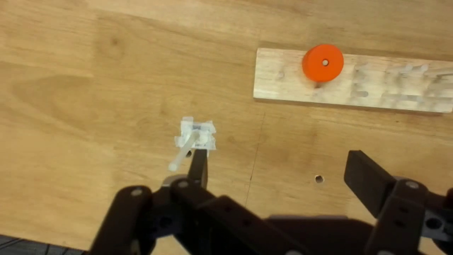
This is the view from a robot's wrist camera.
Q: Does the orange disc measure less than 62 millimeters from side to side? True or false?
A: true
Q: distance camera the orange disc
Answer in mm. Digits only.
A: 255
